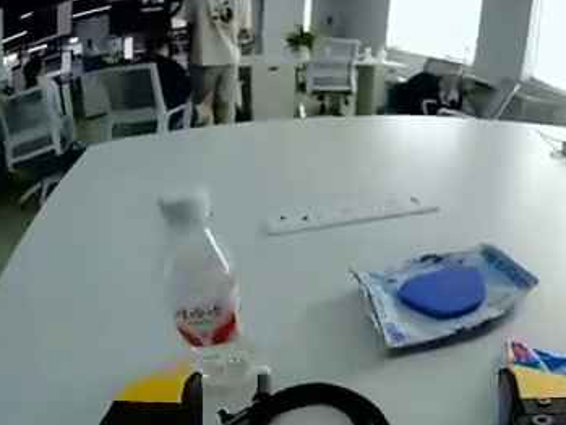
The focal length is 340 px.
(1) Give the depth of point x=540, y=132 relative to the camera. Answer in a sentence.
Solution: Point x=540, y=132 sits 1.110 meters from the camera.
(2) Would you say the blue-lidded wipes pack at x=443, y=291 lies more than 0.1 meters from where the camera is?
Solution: Yes.
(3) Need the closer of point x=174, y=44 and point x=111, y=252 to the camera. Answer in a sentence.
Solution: Between point x=111, y=252 and point x=174, y=44, the nearer to the camera turns out to be point x=111, y=252.
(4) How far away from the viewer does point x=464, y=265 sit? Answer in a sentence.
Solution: From the viewpoint of this photo, point x=464, y=265 is 0.383 meters away.
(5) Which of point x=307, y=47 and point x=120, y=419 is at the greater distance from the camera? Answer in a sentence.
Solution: Between point x=120, y=419 and point x=307, y=47, the one that lies farther from the camera is point x=307, y=47.
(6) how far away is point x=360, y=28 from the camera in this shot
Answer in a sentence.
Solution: The distance between the lens and point x=360, y=28 is 4.518 meters.
